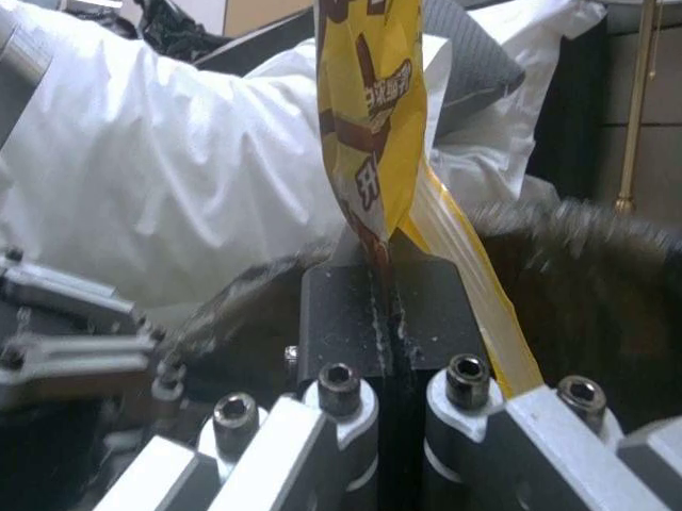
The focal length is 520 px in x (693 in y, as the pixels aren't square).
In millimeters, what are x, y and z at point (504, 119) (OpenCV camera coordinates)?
(274, -172, 879)

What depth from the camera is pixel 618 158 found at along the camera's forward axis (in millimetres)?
960

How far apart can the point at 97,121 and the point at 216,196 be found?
11.8cm

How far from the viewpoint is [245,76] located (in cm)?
63.7

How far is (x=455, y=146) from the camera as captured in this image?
2.740ft

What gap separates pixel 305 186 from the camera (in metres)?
0.55

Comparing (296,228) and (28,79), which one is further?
(296,228)

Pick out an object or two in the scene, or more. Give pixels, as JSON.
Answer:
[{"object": "yellow wrapper", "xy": [369, 61]}]

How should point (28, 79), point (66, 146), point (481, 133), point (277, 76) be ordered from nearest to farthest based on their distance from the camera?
point (28, 79) < point (66, 146) < point (277, 76) < point (481, 133)

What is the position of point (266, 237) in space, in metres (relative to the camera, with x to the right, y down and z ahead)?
(-0.078, -0.014, 0.537)

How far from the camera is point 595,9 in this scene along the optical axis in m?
0.93

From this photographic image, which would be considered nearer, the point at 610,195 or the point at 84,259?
the point at 84,259

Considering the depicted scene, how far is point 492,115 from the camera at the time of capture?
0.87 m

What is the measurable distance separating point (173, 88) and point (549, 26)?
69.9 cm

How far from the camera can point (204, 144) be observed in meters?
0.51

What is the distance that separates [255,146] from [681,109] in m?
0.75

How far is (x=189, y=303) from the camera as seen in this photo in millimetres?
509

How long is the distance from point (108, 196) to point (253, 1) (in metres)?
1.82
